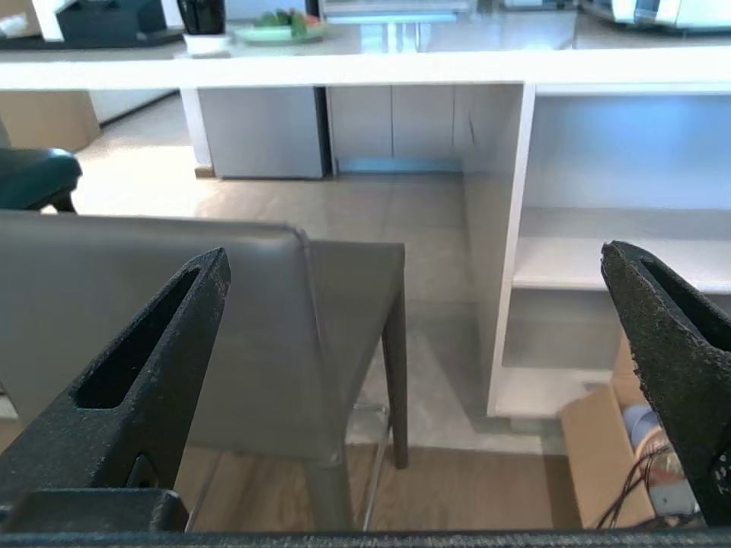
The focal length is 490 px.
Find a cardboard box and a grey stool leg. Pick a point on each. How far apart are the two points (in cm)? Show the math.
Cardboard box: at (595, 432), depth ≈ 91.3 cm
Grey stool leg: at (327, 474), depth ≈ 49.1 cm
Difference in the image plane ≈ 46.7 cm
Depth difference = 91.3 − 49.1 = 42.2 cm
Distance = √(difference in the image plane² + depth difference²) = √(46.7² + 42.2²) = 62.9 cm
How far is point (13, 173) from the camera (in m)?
1.035
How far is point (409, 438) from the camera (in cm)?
114.5
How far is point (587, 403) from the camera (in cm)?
97.1
